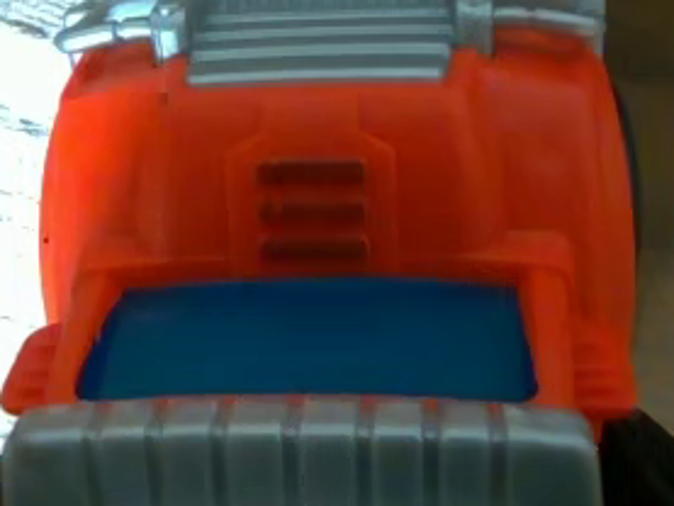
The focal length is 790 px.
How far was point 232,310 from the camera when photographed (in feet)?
0.243

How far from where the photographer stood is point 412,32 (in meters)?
0.076

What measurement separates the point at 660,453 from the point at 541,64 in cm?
4.1

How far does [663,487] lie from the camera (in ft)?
0.253

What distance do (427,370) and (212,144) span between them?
2.8cm

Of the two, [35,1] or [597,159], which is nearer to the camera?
[597,159]

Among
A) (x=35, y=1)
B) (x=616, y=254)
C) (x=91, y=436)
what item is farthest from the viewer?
(x=35, y=1)

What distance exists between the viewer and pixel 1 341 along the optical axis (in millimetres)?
130

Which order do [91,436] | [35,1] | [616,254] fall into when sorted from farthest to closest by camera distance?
1. [35,1]
2. [616,254]
3. [91,436]

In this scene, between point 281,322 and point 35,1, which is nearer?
point 281,322

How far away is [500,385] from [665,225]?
2.17 inches

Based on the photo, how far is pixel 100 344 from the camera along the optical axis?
7.2cm

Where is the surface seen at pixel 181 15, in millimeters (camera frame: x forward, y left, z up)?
(76, 15, 23)

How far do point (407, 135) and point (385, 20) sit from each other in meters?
0.013

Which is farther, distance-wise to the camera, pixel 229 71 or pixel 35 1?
pixel 35 1

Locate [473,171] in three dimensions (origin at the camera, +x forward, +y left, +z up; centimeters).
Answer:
(7.4, -1.3, 0.8)

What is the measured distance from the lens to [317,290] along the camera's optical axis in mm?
75

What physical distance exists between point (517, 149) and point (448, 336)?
20 mm

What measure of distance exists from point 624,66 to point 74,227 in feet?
0.232

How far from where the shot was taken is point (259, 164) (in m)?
0.074

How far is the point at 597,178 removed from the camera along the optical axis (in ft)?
0.256

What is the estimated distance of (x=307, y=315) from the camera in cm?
7.3

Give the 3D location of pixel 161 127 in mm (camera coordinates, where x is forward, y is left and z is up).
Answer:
(74, 16, 12)
